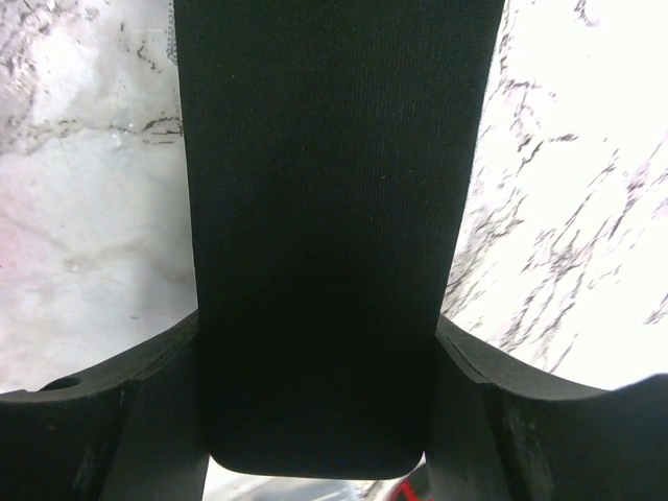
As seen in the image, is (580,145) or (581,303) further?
(581,303)

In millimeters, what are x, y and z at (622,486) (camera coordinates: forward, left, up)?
(41, -29, -24)

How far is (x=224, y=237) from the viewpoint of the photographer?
0.313 ft

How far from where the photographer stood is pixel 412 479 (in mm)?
220

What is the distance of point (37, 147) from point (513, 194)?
0.169 m

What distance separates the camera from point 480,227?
172 millimetres

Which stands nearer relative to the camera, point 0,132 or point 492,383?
point 492,383

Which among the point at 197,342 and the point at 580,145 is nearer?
the point at 197,342

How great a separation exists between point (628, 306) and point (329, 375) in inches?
7.80

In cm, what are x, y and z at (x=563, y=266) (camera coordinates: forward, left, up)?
(19.5, -10.9, -0.7)

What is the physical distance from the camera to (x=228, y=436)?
4.46 inches

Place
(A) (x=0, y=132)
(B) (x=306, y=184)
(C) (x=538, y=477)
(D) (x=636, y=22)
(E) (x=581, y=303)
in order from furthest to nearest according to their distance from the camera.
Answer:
(E) (x=581, y=303)
(D) (x=636, y=22)
(A) (x=0, y=132)
(B) (x=306, y=184)
(C) (x=538, y=477)

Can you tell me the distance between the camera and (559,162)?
171 millimetres

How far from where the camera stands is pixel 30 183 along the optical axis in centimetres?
12.0

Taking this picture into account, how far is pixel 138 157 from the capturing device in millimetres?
126

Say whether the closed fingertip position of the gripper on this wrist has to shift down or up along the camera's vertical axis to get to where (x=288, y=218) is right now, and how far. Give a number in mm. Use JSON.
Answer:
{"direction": "up", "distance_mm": 27}

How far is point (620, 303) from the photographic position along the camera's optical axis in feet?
0.717

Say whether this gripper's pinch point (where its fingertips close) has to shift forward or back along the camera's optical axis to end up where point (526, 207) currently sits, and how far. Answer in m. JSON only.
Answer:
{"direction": "forward", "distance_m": 0.026}

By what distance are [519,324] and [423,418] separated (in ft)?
0.368

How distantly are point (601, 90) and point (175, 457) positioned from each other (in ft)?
0.640

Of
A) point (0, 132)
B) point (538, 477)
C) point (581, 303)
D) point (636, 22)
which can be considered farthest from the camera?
point (581, 303)

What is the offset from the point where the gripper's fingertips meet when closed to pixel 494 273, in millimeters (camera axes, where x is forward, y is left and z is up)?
(36, -77, 10)

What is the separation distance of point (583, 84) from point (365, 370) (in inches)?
5.60

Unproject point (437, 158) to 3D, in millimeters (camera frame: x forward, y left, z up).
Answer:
(91, -22, 21)

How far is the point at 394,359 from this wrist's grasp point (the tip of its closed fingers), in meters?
0.048

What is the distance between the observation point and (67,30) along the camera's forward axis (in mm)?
109

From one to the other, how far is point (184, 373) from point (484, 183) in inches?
5.12
